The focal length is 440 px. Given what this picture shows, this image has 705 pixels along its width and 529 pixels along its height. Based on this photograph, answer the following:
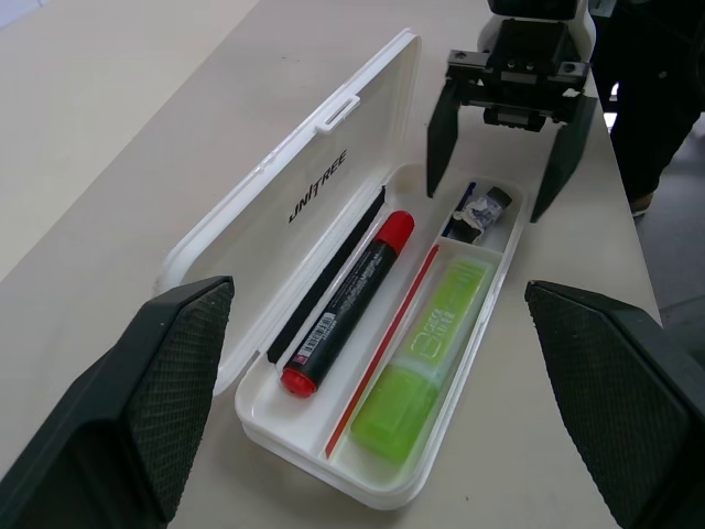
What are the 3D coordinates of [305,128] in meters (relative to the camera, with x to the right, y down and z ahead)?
(-0.018, -0.054, 0.169)

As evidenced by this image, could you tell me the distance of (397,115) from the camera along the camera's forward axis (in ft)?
0.846

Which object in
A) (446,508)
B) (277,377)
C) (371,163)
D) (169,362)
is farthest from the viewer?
(371,163)

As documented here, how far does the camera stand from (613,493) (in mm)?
71

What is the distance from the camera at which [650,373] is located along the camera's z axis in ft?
0.206

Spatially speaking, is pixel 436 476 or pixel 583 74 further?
pixel 583 74

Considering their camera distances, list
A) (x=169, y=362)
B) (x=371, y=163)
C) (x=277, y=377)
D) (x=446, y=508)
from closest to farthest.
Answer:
(x=169, y=362) < (x=446, y=508) < (x=277, y=377) < (x=371, y=163)

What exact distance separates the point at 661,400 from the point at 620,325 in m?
0.014

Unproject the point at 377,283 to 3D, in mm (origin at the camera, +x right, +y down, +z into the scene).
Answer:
(13, 9, 231)

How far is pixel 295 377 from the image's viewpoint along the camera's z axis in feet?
0.637

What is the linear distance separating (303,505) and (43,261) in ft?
0.781

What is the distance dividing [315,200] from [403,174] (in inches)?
4.13

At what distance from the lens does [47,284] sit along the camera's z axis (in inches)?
10.58

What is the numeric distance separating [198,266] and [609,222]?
0.231 metres

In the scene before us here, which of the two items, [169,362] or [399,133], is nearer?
[169,362]

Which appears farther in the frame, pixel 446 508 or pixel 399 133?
pixel 399 133

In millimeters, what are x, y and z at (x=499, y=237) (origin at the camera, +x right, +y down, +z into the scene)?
(86, -17, 255)

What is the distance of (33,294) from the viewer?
0.867ft

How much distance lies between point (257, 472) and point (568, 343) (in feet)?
0.465

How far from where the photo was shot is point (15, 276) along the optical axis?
27.7 cm

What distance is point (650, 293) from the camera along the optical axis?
0.218m

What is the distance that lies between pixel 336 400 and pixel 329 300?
52 mm

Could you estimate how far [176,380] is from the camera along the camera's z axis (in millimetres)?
70
